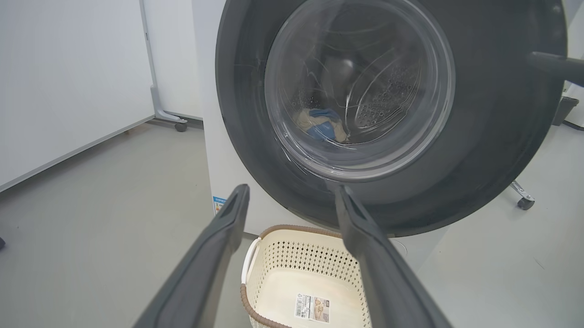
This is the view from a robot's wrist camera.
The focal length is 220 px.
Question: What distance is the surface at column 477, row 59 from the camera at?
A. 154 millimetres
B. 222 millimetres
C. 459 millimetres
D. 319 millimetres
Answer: D.

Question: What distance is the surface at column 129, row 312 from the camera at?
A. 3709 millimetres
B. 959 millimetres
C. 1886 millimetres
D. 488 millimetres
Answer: D.

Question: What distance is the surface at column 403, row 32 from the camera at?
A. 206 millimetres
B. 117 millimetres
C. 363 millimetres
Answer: C.

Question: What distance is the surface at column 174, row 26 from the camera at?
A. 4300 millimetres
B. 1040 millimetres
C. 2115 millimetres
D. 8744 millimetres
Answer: B.

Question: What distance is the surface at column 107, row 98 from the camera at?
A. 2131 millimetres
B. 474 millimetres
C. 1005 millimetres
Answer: C.

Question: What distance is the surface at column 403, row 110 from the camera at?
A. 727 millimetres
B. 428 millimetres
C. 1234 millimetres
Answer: B.

